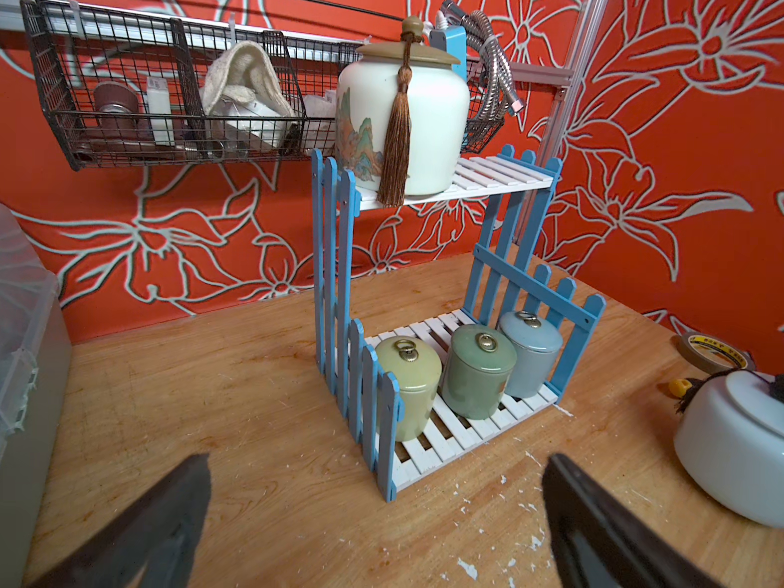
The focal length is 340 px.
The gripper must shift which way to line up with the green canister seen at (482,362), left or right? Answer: Looks like right.
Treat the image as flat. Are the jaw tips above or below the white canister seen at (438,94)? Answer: The jaw tips appear below the white canister seen at (438,94) in the image.
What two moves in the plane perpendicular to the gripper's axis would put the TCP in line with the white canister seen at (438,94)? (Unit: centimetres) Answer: Aligning the claw with the white canister seen at (438,94) in gripper coordinates takes 5.4 cm to the right and 9.0 cm up.
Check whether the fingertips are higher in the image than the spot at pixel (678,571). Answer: Yes.
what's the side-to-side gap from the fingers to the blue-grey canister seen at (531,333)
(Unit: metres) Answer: 0.205 m to the right.
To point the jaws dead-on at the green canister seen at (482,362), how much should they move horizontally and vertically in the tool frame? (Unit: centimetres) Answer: Shift 12.7 cm to the right and 16.9 cm down.
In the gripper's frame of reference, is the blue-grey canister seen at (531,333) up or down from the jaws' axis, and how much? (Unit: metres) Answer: Shift 0.165 m down.
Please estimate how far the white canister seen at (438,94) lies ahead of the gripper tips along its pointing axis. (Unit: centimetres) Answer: The white canister seen at (438,94): 24.9 cm.
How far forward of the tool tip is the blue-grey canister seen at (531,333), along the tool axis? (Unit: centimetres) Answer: The blue-grey canister seen at (531,333): 29.3 cm.
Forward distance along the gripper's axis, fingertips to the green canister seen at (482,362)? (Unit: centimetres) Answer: Approx. 24.5 cm.
